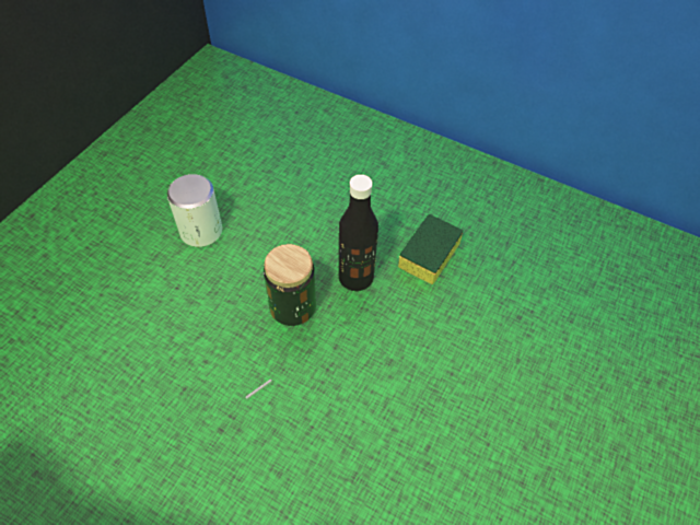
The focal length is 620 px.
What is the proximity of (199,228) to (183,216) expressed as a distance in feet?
0.123

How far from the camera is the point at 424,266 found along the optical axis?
1.015 meters

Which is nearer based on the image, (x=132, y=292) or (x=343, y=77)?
(x=132, y=292)

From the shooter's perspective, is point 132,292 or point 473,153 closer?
point 132,292

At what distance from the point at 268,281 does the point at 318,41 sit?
0.583 meters

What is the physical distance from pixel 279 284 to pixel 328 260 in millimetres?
185

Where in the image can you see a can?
(195,210)

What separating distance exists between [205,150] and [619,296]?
800 mm

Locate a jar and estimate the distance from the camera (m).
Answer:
[290, 284], 0.893 m

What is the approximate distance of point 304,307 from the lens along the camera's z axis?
95.2cm

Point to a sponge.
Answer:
(430, 248)

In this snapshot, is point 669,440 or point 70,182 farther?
point 70,182

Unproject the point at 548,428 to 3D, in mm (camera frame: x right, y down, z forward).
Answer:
(288, 240, 902)

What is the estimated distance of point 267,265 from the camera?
90.3 cm

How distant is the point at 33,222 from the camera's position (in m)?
1.099

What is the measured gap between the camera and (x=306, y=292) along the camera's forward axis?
92.4 centimetres

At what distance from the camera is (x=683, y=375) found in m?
0.955

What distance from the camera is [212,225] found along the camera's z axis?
41.22 inches

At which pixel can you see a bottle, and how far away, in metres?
(358,237), 0.915 metres

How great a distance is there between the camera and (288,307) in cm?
93.8

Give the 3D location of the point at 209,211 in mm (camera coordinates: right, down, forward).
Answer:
(-230, -83, 1017)
